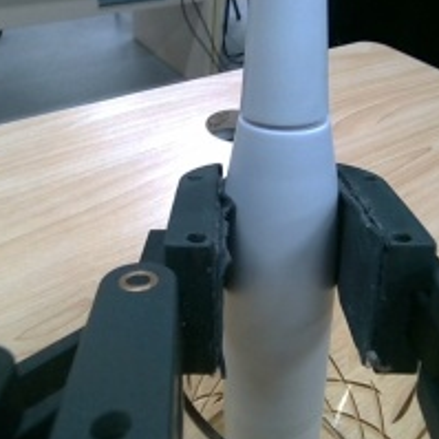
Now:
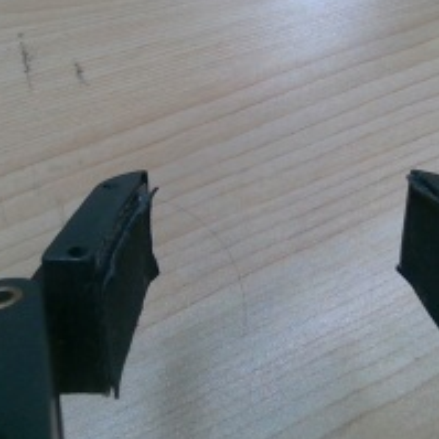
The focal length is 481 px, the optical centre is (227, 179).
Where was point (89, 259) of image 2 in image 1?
on the gripper
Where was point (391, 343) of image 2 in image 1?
out of view
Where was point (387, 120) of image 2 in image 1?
out of view
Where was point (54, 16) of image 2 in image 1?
out of view
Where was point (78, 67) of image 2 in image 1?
out of view
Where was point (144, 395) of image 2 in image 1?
out of view
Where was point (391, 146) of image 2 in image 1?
out of view
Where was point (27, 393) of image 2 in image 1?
on the gripper
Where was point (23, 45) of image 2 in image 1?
out of view
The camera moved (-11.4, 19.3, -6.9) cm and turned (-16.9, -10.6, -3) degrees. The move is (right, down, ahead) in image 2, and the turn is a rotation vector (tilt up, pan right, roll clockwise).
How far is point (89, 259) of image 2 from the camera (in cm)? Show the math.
In image 1: it moves with the camera, so can't triangulate
Depth by eye: about 6.9 cm
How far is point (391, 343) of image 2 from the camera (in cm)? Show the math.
In image 1: out of view, so can't triangulate
Depth by eye: about 13.6 cm
